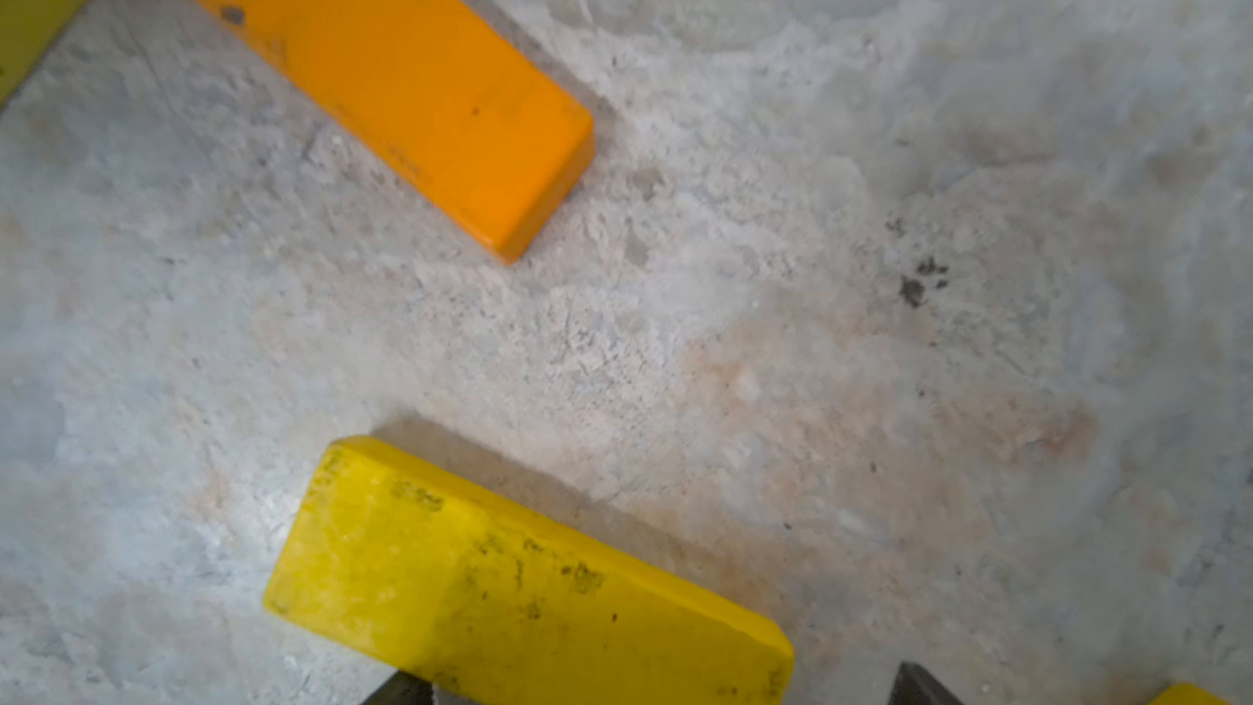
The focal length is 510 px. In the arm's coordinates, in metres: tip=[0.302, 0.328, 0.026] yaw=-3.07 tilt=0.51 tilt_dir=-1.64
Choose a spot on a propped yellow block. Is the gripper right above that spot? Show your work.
Propped yellow block: pixel (532, 613)
Spot straight below the gripper: (655, 686)
Error right in the picture ≈ -0.022 m
Error up in the picture ≈ 0.016 m
Picture right, in the arm's axes = (cos(yaw), sin(yaw)) = (cos(-3.07), sin(-3.07)) = (-0.997, -0.072)
Picture up, in the arm's axes = (-sin(yaw), cos(yaw)) = (0.072, -0.997)
Move = error right * picture right + error up * picture up = -0.022 * (-0.997, -0.072) + 0.016 * (0.072, -0.997) = (0.023, -0.014) m
New position = tip + move = (0.302, 0.328) + (0.023, -0.014) = (0.325, 0.314) m
Distance to move = sqrt(0.023^2 + (-0.014)^2) = 0.027 m
Lined up (within 0.02 m)? 0.027 >= 0.02, so no
